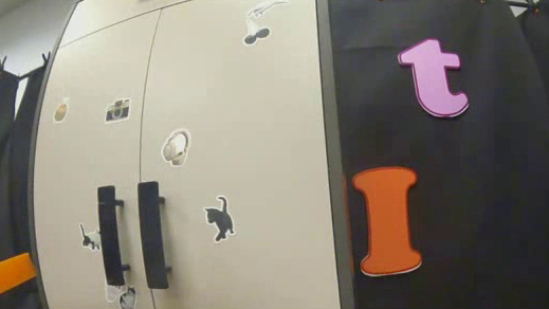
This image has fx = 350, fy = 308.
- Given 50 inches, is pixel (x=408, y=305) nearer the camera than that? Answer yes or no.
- yes
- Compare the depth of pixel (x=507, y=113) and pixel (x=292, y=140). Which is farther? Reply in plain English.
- Pixel (x=507, y=113) is further away.
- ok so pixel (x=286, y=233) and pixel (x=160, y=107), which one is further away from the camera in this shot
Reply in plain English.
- I think pixel (x=160, y=107).
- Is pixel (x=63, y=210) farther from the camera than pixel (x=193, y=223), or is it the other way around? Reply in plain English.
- Pixel (x=63, y=210), I'd say.
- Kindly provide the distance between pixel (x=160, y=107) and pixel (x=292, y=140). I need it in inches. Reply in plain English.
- approx 7.9 inches
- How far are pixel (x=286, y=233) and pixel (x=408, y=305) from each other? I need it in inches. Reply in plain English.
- approx 24.5 inches
